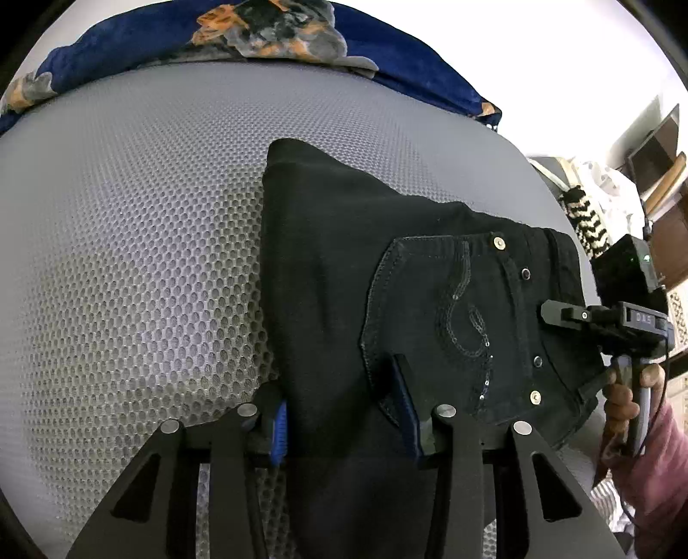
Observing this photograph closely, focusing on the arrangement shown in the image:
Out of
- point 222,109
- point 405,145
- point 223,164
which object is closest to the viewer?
point 223,164

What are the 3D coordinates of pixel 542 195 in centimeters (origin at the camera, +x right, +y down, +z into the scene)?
(41.8, -20.0, 41.9)

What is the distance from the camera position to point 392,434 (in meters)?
0.101

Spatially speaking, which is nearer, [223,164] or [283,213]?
[283,213]

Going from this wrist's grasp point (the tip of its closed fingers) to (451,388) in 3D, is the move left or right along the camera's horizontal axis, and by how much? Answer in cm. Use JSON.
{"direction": "right", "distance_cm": 5.7}

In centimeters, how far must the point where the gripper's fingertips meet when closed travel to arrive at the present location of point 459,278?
8.3

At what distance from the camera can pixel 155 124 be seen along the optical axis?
157mm

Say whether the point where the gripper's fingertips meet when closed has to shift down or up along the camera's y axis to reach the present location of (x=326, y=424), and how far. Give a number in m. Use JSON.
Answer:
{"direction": "down", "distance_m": 0.020}

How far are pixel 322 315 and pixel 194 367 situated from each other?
0.220ft

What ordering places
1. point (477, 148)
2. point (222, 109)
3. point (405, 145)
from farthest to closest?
point (477, 148) → point (405, 145) → point (222, 109)

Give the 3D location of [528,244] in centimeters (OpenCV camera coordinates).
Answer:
(15.1, -3.8, 17.8)

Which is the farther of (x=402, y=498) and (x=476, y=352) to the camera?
(x=476, y=352)

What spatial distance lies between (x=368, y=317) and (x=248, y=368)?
62 millimetres

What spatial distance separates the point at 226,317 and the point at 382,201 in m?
0.107

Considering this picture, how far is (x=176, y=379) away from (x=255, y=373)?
0.040m

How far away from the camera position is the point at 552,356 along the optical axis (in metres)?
0.153

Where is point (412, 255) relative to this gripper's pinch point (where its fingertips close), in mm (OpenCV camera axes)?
(38, -54, 11)

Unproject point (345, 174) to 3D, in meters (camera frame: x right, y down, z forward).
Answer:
(0.001, -0.068, 0.146)

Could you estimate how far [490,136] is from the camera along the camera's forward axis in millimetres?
443

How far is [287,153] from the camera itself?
0.142 metres

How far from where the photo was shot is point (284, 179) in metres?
0.134

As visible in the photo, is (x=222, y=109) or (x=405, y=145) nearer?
(x=222, y=109)

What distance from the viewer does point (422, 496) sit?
3.58 inches

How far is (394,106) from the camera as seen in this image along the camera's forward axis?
30.8 cm

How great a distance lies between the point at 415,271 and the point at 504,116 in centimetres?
72.2

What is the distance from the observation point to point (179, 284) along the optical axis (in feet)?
0.400

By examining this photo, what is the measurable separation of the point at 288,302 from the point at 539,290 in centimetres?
18.6
